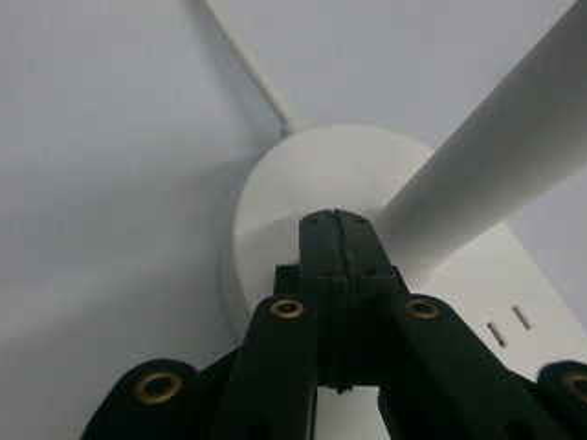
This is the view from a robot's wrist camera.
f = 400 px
How do pixel x=320, y=171 and pixel x=455, y=244 compare, which is closer to the camera?
pixel x=455, y=244

In this image, is pixel x=35, y=160 over 7.1 centimeters away from the camera?
yes

Taking pixel x=94, y=226 as the reference, how far behind it is pixel x=281, y=101 in depth in centimeters? Just the number.
2.8

